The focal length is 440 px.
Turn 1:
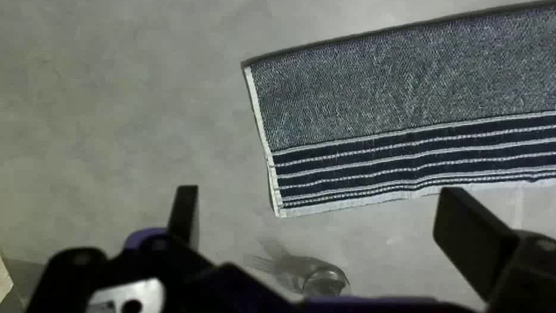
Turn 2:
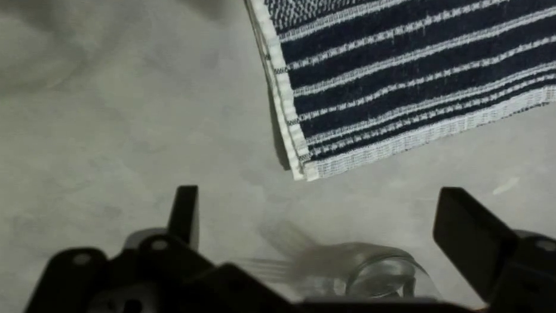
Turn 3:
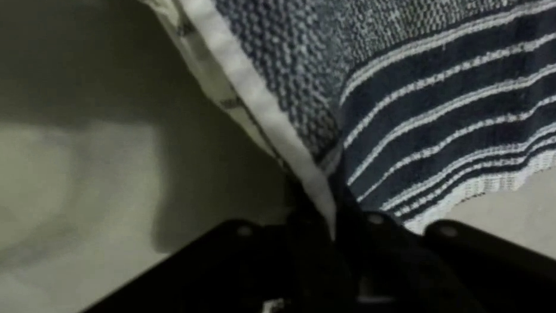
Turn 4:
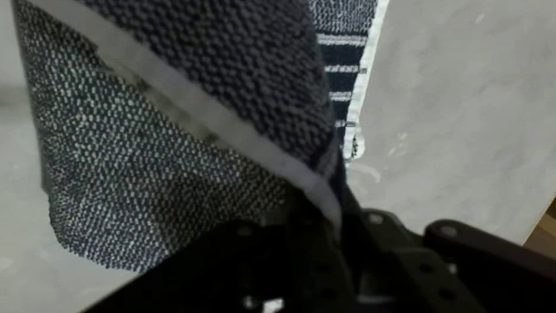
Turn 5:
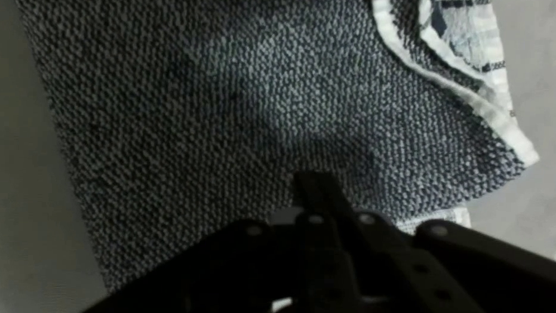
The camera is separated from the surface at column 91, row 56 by 7.2 in.
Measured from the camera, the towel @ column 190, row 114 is 7.6 in away.
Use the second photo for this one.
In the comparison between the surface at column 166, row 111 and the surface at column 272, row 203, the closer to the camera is the surface at column 166, row 111.
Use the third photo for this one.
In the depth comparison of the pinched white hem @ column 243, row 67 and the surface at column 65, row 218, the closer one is the pinched white hem @ column 243, row 67.
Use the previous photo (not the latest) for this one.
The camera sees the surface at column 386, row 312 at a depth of 3.7 in.
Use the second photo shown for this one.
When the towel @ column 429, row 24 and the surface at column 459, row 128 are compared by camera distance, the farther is the surface at column 459, row 128.
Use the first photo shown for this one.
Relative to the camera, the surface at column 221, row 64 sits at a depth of 22.5 in.
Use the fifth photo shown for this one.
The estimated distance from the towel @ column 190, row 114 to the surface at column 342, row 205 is 3.4 in.
